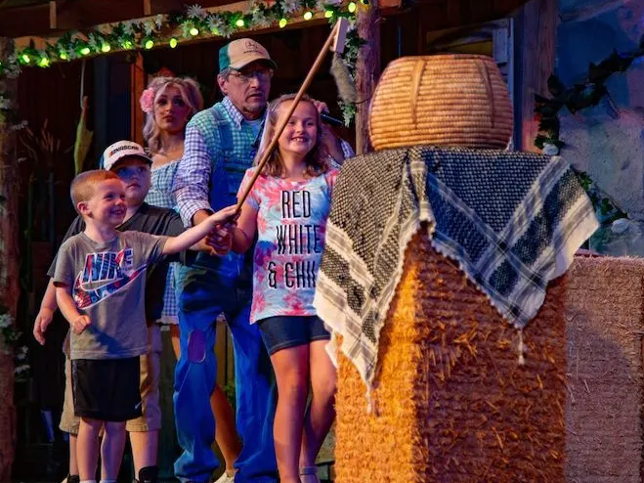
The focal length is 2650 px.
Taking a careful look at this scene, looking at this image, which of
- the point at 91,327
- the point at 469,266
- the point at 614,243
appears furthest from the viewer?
the point at 614,243

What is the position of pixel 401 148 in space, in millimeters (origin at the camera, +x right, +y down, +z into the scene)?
(253, -299, 8468)

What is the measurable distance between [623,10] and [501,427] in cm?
885

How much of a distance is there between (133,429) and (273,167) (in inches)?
54.0

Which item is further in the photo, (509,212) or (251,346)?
(251,346)

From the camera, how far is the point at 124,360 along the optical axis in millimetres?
10454

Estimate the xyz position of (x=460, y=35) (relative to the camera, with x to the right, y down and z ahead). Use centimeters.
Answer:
(98, -145, 1869)

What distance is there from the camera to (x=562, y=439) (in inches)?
334

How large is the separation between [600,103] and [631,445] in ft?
16.6

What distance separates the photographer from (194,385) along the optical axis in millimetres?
11684

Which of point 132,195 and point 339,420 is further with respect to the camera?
point 132,195

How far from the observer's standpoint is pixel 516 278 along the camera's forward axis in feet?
27.3

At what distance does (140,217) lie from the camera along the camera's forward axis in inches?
453

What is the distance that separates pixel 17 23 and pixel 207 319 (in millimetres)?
6645

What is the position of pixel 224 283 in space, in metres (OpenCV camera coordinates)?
(-0.42, 0.18, 11.47)

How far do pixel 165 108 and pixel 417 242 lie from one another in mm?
4935

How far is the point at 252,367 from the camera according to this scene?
11.7 m

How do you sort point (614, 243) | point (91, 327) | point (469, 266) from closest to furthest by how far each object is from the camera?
point (469, 266)
point (91, 327)
point (614, 243)

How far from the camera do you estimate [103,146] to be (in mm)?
22790

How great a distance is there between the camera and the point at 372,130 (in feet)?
29.0

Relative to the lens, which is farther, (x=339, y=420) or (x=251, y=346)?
(x=251, y=346)

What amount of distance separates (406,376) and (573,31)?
9.18 meters

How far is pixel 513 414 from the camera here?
8268mm
